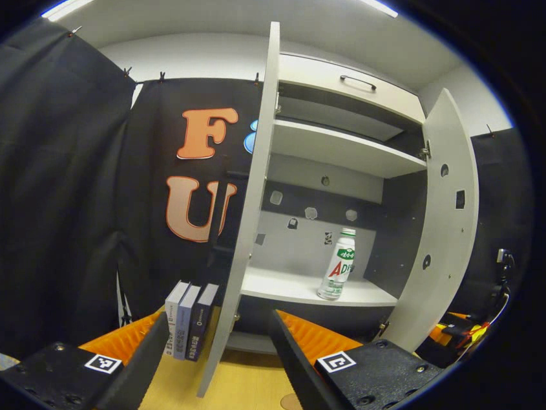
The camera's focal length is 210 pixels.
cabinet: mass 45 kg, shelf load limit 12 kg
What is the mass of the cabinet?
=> The cabinet has a mass of 45 kg.
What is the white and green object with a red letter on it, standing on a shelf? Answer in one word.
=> Bottle
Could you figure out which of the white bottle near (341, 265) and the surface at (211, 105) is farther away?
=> surface at (211, 105)
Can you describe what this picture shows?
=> A gripper's orange-and-black fingers are in front of an open cabinet with a bottle on a shelf, with books standing to the left and black curtains behind.
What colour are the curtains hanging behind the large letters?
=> The curtains are black.
